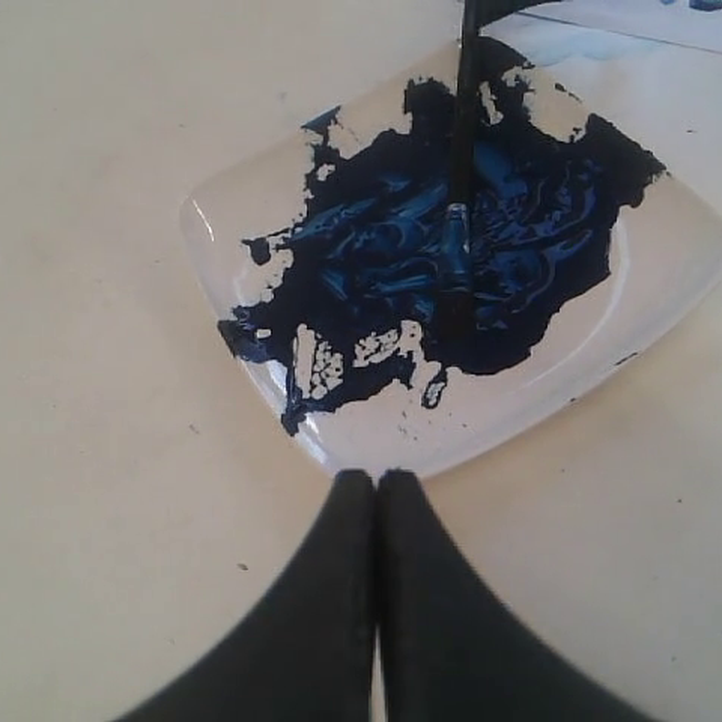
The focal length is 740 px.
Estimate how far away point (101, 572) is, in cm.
34.0
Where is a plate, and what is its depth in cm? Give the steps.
Pixel: (670, 256)
Opposite edges: (256, 384), (620, 132)
Apparent span = √((620 - 256)² + (384 - 132)²) = 443 px
Actual span ≈ 24.0 cm
Distance from the camera = focal length × actual span / apparent span = 740 × 24.0 / 443 = 40.1 cm
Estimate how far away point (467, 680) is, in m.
0.07
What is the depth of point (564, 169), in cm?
41.4
